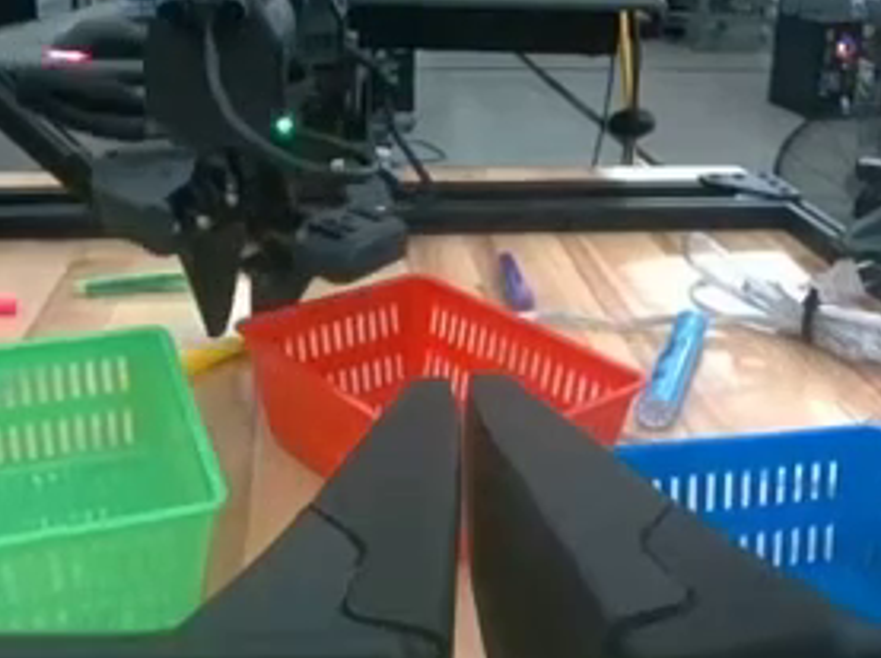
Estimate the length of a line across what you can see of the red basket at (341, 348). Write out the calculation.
Real span ≈ 14.9 cm
Edge pixels: (258, 388), (593, 351)
Span in the image = √((593 - 258)² + (388 - 351)²) = 337 px
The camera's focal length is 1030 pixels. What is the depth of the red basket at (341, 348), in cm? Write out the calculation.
Distance = focal length × real span / span in the image = 1030 × 14.9 / 337 = 45.5 cm
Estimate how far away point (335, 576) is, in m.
0.063
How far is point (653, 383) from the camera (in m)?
0.515
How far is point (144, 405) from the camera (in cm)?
45.7
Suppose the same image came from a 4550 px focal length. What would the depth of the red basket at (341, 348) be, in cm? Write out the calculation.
Distance = focal length × real span / span in the image = 4550 × 14.9 / 337 = 201.2 cm
